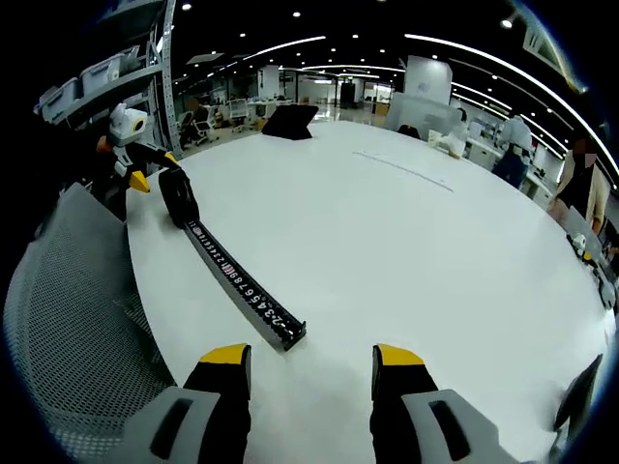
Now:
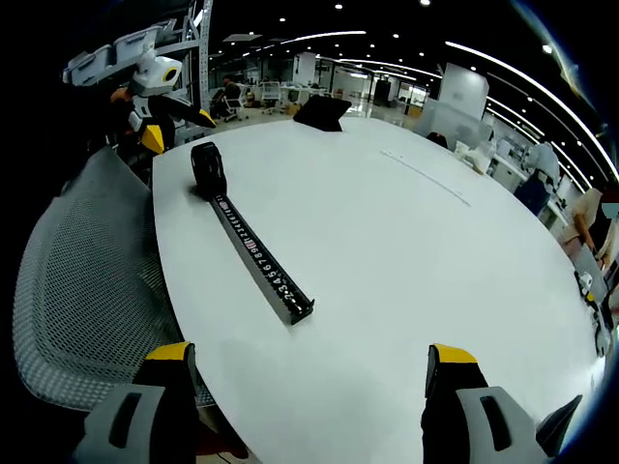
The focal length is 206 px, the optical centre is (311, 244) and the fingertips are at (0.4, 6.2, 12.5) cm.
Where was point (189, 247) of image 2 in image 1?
[167, 280]
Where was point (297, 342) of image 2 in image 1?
[293, 368]
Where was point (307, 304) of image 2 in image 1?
[298, 327]
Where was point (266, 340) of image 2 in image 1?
[259, 370]
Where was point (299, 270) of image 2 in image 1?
[283, 289]
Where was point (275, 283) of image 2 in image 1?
[260, 309]
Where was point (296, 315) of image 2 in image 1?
[288, 341]
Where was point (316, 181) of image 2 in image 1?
[291, 192]
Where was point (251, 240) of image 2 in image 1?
[229, 264]
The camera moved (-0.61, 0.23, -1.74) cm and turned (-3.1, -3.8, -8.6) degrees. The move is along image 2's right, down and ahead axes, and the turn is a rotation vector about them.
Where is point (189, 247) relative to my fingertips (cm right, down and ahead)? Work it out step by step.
Same point in image 1: (167, 280)
Lens distortion: too large to triangulate
Depth ≈ 22.0 cm
Right of the camera ≈ -15.0 cm
Down from the camera ≈ 0.4 cm
Offset = (right, down, depth) - fingertips = (-15.0, 0.4, 22.0) - (0.4, 6.2, 12.5) = (-15.4, -5.8, 9.5) cm
Is that point where the fingertips would close? no
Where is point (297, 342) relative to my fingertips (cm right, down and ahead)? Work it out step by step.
Same point in image 1: (293, 368)
Lens distortion: too large to triangulate
Depth ≈ 16.2 cm
Right of the camera ≈ -1.2 cm
Down from the camera ≈ 8.4 cm
Offset = (right, down, depth) - fingertips = (-1.2, 8.4, 16.2) - (0.4, 6.2, 12.5) = (-1.6, 2.2, 3.7) cm
Is that point where the fingertips would close? no
